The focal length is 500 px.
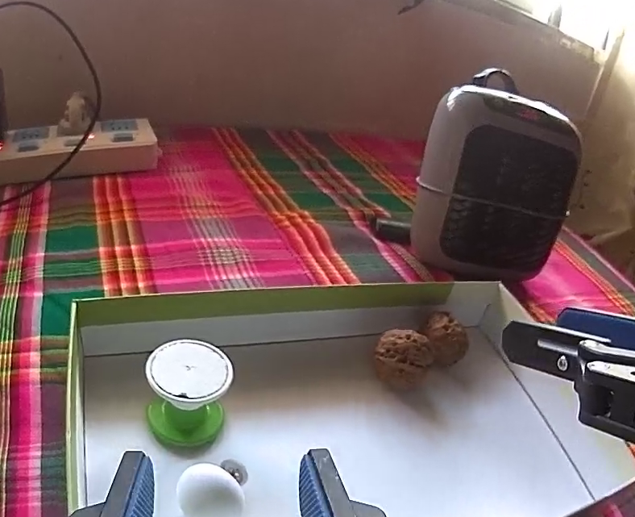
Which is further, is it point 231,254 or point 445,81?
point 445,81

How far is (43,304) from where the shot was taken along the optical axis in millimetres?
241

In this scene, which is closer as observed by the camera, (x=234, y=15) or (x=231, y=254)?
(x=231, y=254)

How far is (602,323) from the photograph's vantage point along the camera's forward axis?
0.21 meters

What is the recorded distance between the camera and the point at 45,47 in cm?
41.5

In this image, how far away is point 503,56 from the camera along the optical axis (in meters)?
0.62

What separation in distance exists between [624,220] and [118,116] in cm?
75.6

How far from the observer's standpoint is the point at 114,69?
0.46 metres

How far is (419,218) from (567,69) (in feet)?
1.78

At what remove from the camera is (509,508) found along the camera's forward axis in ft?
0.64

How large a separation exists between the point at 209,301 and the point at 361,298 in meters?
0.08

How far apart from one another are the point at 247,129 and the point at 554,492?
1.527 feet

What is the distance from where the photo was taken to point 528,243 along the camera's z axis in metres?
0.34

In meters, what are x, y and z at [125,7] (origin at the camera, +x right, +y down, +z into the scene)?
(-0.179, -0.262, 0.433)

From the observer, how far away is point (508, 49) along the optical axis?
618 millimetres

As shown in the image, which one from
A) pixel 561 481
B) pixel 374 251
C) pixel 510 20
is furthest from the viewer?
pixel 510 20

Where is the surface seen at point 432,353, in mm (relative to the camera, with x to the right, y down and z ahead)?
(58, 45, 240)

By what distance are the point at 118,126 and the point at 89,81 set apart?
8.2 centimetres

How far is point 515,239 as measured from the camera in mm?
337

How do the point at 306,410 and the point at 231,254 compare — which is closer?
the point at 306,410

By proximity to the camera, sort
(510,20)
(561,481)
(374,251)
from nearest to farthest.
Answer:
(561,481)
(374,251)
(510,20)

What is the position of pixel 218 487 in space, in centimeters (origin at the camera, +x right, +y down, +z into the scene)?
(-3.2, 7.6, 15.1)

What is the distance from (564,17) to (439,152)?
535 millimetres
